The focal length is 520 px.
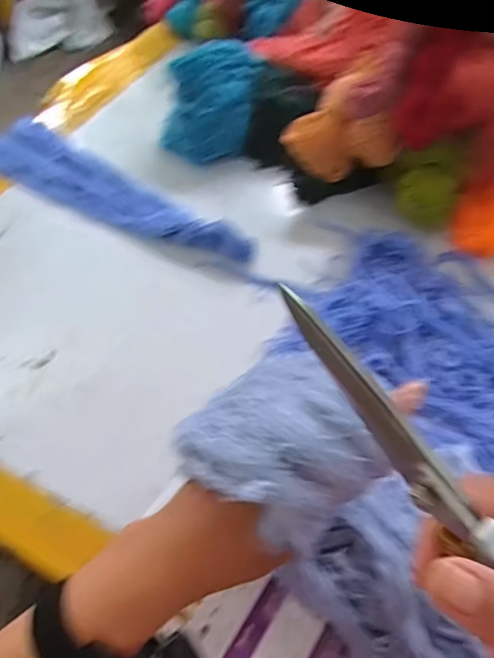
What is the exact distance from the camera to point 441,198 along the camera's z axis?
0.573 metres

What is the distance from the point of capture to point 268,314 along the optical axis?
1.763ft

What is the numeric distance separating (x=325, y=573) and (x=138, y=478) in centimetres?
17.7

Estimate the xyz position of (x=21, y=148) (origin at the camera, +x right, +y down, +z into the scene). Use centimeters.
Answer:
(-31.2, -25.0, 72.5)

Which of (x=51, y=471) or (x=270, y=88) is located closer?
(x=51, y=471)

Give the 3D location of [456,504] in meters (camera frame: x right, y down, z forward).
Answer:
(0.076, 0.064, 0.190)

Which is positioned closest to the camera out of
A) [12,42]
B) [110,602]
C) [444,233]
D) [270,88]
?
[110,602]

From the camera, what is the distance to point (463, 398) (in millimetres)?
453

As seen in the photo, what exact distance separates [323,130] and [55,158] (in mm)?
355

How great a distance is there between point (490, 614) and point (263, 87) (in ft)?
2.065

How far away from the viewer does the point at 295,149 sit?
601 millimetres

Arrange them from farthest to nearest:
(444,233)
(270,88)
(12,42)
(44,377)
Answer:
1. (12,42)
2. (270,88)
3. (444,233)
4. (44,377)

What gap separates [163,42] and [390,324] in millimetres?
701

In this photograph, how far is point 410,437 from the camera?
0.194 m

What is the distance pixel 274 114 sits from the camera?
66.6 cm

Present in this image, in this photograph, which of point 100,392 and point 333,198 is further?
point 333,198

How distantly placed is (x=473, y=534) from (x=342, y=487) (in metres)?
0.078

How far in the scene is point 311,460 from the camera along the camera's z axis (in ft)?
0.823

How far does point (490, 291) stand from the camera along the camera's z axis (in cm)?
52.6

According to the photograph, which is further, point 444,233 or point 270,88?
point 270,88

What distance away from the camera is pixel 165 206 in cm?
62.3

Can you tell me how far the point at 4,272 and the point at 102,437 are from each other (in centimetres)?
24.5

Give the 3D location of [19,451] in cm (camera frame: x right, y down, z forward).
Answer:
(-20.0, 10.8, 46.2)
